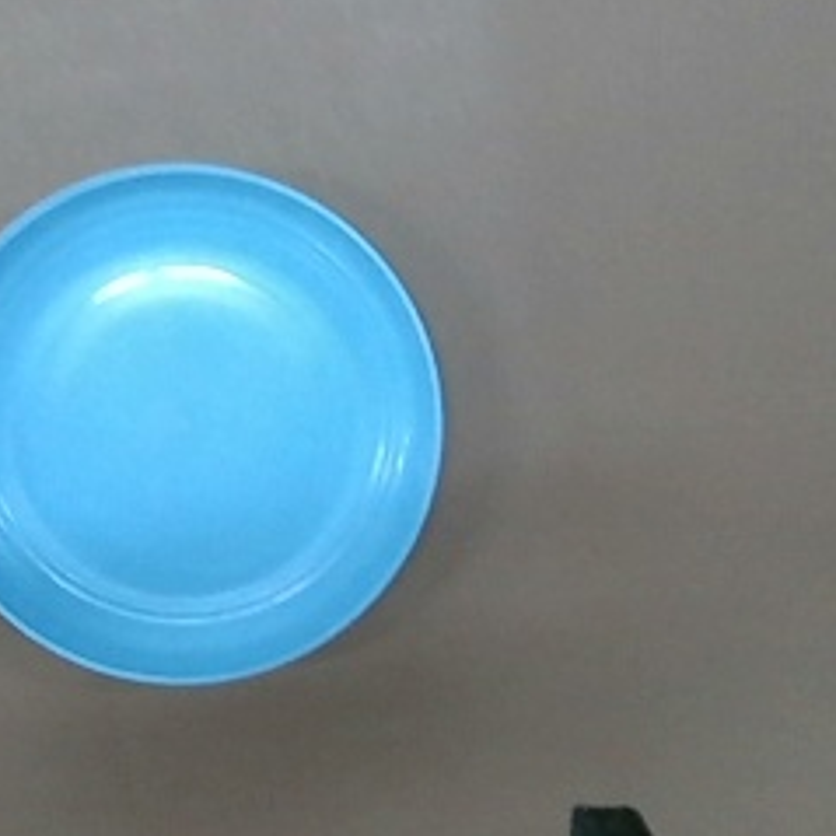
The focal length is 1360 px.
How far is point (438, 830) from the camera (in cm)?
54.8
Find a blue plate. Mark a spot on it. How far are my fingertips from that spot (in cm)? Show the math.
Where the fingertips would meet: pixel (174, 835), depth: about 16.4 cm
Blue plate: pixel (183, 393), depth: about 53.0 cm
Forward = object depth - fingertip depth = 53.0 - 16.4 = 36.6 cm
Right of the fingertips: about -1.9 cm
Down from the fingertips: about -3.5 cm
Total distance = sqrt(forward^2 + right^2 + down^2) = sqrt(36.6^2 + (-1.9)^2 + (-3.5)^2) = 36.8 cm
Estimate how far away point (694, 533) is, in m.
0.54
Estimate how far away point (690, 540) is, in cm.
54.3
